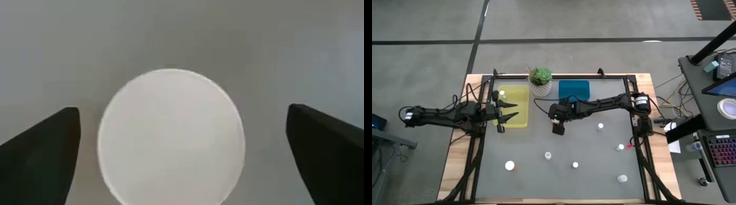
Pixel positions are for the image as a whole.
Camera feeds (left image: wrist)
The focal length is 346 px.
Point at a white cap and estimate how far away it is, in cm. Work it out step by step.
Location: (171, 145)
Edge pixels: (97, 146), (245, 146)
Size in the image = 245 - 97 = 148 px
Real size ≈ 4.3 cm
Depth = focal length × real size / size in the image = 346 × 4.3 / 148 = 10.1 cm
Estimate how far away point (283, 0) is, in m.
0.185
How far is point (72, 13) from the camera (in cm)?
16.8
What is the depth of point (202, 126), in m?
0.101
